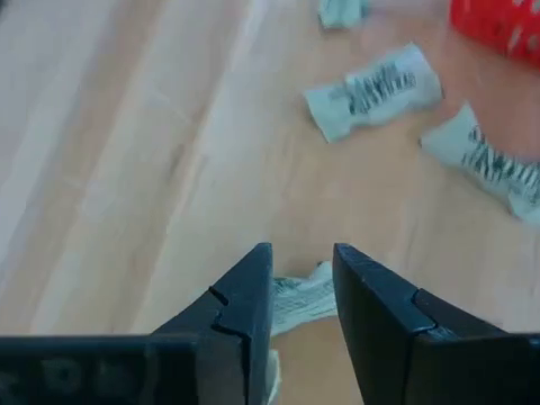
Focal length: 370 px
I want the one farther from the camera, the surface at (305, 297) or the surface at (295, 146). Tell me briefly.
The surface at (295, 146) is more distant.
whats closer to the camera the surface at (29, 216) or the surface at (411, 272)
Tell me briefly.
The surface at (411, 272) is in front.
For this photo, is the surface at (147, 105) or the surface at (350, 204) closer to the camera? Tell me briefly.
Pretty sure it's the surface at (350, 204).
What is the depth value of the surface at (161, 281)? Give it in centimetres. Tell me briefly.
Estimated at 14.2cm.
